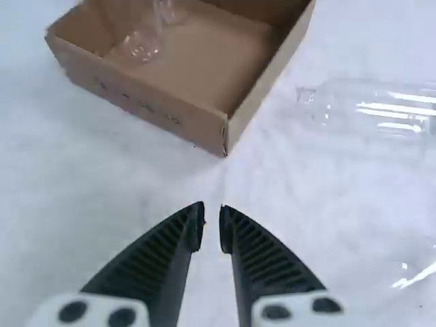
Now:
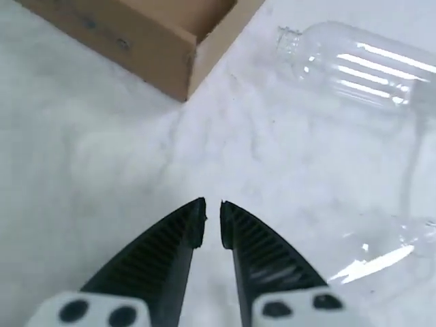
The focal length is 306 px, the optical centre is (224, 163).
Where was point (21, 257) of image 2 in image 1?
hidden
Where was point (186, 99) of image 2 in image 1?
[226, 155]
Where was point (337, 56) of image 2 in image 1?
[356, 98]
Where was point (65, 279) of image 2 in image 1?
hidden
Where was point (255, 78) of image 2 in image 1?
[282, 128]
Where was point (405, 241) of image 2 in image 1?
out of view
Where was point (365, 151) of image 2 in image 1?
[393, 179]
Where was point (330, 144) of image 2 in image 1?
[357, 177]
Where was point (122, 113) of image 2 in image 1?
[179, 172]
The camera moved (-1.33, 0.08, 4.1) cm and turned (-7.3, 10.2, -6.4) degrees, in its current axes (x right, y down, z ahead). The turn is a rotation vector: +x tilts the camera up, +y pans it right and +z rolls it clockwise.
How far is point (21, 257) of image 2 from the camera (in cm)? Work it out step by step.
Same point in image 1: hidden, so can't triangulate
Estimated depth: about 14.9 cm
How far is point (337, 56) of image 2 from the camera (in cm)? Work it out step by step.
Same point in image 1: (356, 98)
Lens distortion: small
Corrected for the turn = (356, 98) rotated by (7.3, -10.2, 6.4) degrees = (307, 73)
Parallax in x = 307 - 337 = -30 px
Pixels from centre = 307 - 224 = 83 px
Depth = (focal length * move right - pixels from centre * move ahead) / parallax = (306 * (-1.33) - 83 * 4.1) / (-30) = (-406.98 - 340.3) / (-30) = -747.28 / (-30) = 24.9 cm
